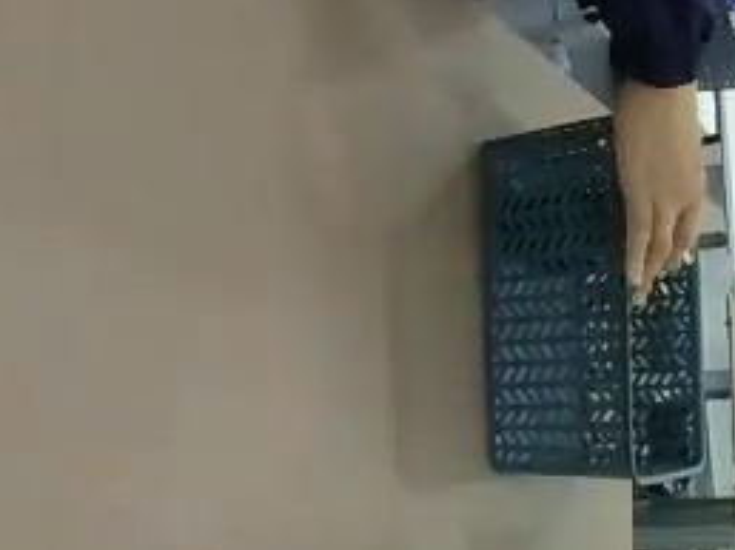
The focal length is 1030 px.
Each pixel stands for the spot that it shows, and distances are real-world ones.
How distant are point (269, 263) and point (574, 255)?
0.943 ft

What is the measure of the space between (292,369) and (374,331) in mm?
98

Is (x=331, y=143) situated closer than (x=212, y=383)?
No

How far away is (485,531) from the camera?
806 millimetres

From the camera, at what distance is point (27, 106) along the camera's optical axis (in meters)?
0.462

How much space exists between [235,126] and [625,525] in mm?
713

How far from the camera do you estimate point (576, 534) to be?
0.970 m

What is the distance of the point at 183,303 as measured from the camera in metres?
0.543

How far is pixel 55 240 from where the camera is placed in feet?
1.547

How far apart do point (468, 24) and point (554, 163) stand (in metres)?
0.147

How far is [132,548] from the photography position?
48.7 cm

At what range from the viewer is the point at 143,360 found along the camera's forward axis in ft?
1.678

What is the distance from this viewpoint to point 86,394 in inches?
18.81

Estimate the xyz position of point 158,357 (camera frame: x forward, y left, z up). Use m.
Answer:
(0.521, 0.108, -0.039)

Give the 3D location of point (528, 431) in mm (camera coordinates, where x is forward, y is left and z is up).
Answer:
(798, -126, -123)

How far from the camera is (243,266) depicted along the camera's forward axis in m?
0.588

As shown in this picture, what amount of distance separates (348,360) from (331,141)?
5.62 inches

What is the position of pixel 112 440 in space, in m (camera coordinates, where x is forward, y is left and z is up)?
(0.487, 0.125, -0.076)

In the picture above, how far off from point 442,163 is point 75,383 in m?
0.407
